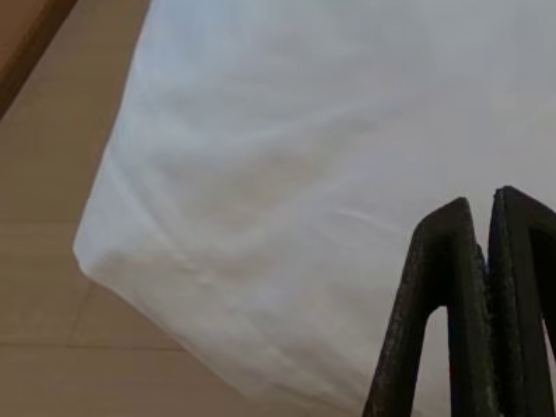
Pick the nearer of the point at [294, 305] and the point at [388, 37].
the point at [388, 37]
camera to the point at [245, 205] distance pls
34.8 cm
Can you measure the point at [391, 91] to the point at [278, 251]?
7.9 cm
How far away from the viewer does the point at [278, 251] sit?
34.6 cm
What's the distance to the point at [469, 144] from the camera position?
28.8 cm
distance from the point at [447, 109] to the point at [469, 144]?
1.3 cm
If I'm looking through this camera, how far away is the point at [391, 91]?
30.2 cm
What's the distance from my viewpoint to the point at [447, 109]?
29.1 cm
